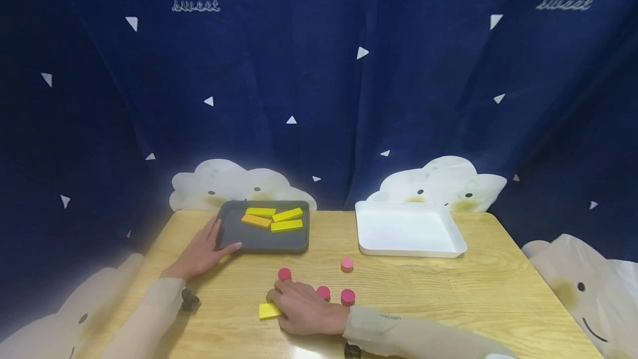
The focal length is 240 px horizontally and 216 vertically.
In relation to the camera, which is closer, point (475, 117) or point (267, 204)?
point (475, 117)

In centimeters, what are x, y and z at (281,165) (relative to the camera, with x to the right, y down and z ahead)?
(-9.2, -4.2, 64.3)

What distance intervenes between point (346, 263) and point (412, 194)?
0.298 metres

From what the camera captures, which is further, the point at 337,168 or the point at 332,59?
the point at 337,168

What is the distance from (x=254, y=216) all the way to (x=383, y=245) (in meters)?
0.375

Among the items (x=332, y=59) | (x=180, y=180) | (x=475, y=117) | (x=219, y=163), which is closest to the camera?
(x=332, y=59)

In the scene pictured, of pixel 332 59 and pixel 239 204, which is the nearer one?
pixel 332 59

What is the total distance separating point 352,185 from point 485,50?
414 millimetres

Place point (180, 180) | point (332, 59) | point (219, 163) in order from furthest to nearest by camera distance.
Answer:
point (180, 180), point (219, 163), point (332, 59)

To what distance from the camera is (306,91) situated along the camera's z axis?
0.499m

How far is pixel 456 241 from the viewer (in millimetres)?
621

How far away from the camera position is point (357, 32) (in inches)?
16.27

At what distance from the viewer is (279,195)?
2.369 ft

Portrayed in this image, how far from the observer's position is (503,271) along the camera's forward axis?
57.8 centimetres

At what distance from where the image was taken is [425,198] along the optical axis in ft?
2.301

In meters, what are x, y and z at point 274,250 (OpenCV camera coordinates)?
(-0.110, 0.208, 0.627)

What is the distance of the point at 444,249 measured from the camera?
0.610 meters

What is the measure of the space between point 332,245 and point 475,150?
45.4 cm

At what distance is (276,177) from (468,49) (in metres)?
0.520

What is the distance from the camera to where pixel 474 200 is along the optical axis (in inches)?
27.39

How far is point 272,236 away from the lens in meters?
0.662

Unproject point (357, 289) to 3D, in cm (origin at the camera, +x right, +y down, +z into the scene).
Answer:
(9.6, 28.2, 55.0)

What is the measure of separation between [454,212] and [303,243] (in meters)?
0.476
